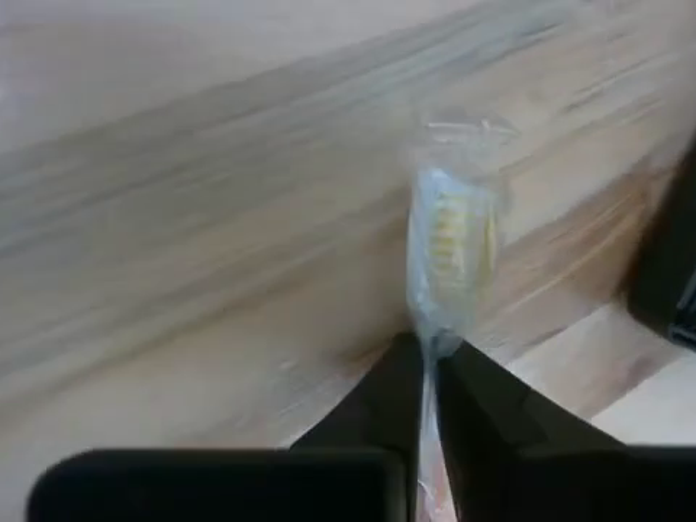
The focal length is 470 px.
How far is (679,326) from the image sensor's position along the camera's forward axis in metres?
0.122

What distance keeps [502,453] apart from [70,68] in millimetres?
75

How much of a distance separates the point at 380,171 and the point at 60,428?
6.8 centimetres

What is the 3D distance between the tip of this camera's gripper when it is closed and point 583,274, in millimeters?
44

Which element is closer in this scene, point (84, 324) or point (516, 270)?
point (84, 324)

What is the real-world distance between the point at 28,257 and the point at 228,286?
28 millimetres

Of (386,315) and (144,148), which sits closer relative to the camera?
(144,148)

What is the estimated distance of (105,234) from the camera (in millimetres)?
72

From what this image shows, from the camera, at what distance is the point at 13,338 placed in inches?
2.86

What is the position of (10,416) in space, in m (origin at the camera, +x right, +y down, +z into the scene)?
(-0.052, 0.024, 0.076)

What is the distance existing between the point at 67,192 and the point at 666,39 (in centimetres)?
12.1

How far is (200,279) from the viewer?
8.0 centimetres

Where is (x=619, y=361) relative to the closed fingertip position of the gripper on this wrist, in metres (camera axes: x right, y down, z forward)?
(0.061, 0.010, 0.023)

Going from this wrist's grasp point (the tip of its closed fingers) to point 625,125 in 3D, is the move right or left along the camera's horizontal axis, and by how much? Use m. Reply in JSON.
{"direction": "right", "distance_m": 0.045}

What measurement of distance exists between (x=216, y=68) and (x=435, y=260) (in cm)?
5.3

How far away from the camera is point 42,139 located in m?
0.066

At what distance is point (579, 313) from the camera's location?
11.8cm

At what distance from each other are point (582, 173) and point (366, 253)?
5.4 centimetres

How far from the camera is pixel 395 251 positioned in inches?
3.61

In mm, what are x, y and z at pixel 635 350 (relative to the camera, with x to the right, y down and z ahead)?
(86, 27, 133)

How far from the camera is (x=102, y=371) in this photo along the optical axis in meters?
0.079

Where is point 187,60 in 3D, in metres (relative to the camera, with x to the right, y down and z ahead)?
(-0.023, -0.029, 0.069)

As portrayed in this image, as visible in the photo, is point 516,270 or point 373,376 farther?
point 516,270

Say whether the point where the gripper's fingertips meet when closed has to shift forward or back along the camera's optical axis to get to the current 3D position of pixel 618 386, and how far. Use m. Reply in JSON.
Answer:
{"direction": "forward", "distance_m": 0.027}

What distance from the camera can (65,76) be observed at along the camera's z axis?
0.065m
